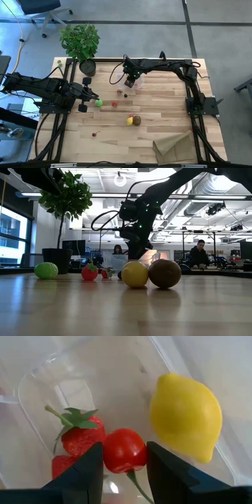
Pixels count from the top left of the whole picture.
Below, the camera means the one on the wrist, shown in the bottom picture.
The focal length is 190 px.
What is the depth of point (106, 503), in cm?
15.4
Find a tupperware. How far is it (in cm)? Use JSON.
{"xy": [245, 388], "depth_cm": 14.9}
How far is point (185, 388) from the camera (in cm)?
11.6
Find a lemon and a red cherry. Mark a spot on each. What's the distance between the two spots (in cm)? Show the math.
Lemon: at (186, 417), depth ≈ 11.3 cm
Red cherry: at (124, 450), depth ≈ 10.0 cm
Difference across the image ≈ 4.2 cm
Depth difference = 11.3 - 10.0 = 1.3 cm
Distance = sqrt(difference across the image^2 + depth difference^2) = sqrt(4.2^2 + 1.3^2) = 4.4 cm
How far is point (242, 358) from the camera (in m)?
0.149
